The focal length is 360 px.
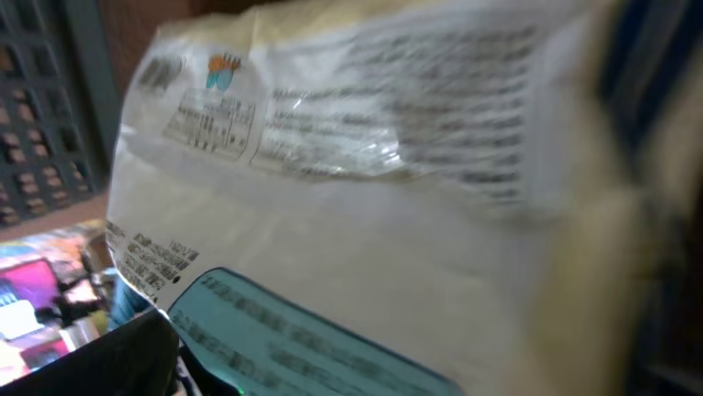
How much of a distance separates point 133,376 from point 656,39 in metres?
0.124

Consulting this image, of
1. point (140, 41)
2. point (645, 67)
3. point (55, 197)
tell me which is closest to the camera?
point (645, 67)

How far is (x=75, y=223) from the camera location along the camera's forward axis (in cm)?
40.4

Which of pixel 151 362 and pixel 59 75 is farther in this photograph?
pixel 59 75

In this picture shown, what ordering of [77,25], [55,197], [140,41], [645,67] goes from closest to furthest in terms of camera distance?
1. [645,67]
2. [140,41]
3. [77,25]
4. [55,197]

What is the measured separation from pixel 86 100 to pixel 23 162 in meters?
0.079

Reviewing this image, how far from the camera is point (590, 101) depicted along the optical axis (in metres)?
0.073

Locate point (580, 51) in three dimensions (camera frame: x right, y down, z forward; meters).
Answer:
(0.047, -0.030, 0.072)

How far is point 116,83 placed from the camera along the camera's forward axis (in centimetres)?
35.0

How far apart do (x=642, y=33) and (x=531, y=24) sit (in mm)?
20

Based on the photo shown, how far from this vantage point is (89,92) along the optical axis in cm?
35.2

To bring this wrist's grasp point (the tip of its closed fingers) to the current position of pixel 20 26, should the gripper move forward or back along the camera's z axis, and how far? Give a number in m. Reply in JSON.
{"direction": "forward", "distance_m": 0.200}

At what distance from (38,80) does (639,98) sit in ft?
1.398

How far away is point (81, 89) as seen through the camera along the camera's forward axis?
13.65 inches

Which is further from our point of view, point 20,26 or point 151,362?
point 20,26

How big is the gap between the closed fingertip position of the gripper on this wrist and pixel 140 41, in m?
0.276

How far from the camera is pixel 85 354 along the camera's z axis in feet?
0.216

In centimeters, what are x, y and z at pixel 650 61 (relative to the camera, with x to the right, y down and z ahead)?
(5.5, -2.5, 6.4)

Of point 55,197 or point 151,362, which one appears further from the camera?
point 55,197

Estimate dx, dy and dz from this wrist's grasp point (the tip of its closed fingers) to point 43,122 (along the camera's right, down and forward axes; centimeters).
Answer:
(-28.6, -10.4, 23.6)

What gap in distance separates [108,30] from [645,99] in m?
0.395

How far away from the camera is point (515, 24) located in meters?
0.079

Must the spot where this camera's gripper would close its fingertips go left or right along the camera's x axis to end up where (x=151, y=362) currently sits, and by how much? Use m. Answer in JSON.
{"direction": "left", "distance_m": 0.046}

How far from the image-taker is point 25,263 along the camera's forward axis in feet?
6.244

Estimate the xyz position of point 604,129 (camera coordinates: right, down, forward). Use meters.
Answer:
(0.052, -0.014, 0.072)

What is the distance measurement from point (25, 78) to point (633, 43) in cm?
42.1

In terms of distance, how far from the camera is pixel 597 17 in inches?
2.67
